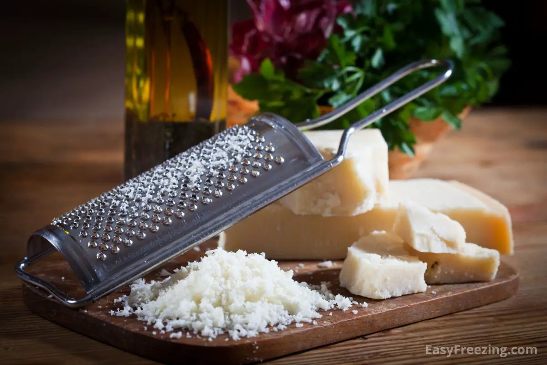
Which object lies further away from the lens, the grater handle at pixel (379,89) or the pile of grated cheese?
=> The grater handle
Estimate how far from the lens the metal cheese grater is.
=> ~0.455 m
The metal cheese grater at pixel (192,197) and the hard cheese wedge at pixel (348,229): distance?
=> ~0.090 m
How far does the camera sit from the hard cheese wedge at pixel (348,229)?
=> ~0.505 m
